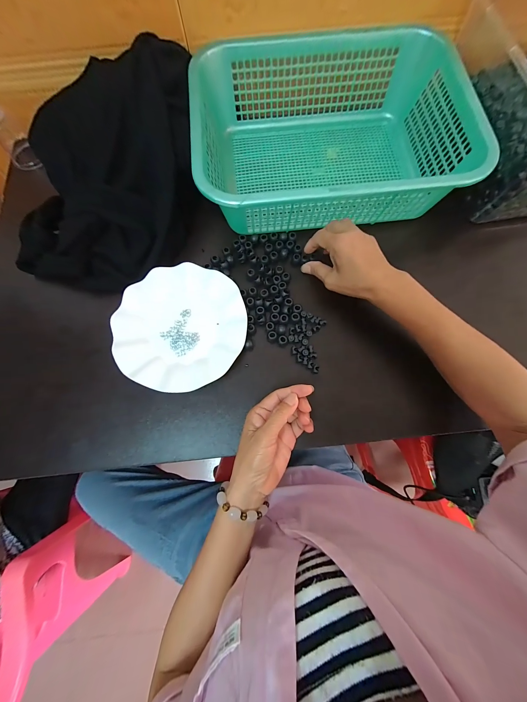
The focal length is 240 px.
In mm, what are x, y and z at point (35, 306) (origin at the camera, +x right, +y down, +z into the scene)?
(-346, -68, 359)

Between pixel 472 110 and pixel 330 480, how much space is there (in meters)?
0.562

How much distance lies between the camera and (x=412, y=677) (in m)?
0.145

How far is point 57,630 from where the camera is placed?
0.625m

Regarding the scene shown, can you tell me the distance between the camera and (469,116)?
319 millimetres

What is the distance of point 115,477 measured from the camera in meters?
0.486

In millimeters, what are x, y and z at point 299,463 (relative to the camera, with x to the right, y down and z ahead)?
(65, 205, 430)

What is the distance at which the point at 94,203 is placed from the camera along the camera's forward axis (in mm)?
334

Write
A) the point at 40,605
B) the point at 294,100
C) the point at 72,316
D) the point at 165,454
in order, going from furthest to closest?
1. the point at 40,605
2. the point at 294,100
3. the point at 72,316
4. the point at 165,454

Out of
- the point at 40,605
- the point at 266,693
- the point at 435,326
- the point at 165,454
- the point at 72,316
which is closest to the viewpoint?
the point at 266,693

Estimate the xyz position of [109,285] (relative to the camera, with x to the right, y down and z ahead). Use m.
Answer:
(-0.230, -0.098, 0.355)

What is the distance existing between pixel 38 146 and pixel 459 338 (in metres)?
0.594

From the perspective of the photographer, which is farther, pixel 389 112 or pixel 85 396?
pixel 389 112

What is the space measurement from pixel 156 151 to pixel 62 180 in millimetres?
136

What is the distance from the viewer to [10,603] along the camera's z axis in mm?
472

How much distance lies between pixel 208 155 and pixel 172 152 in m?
0.050

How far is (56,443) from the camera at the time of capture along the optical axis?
1.075ft

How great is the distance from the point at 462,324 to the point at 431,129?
0.336m

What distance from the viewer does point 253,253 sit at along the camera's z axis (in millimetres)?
377

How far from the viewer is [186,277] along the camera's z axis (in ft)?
1.158

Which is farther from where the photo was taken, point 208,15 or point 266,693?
point 208,15

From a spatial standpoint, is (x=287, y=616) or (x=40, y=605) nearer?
(x=287, y=616)

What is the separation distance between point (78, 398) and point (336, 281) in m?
0.402
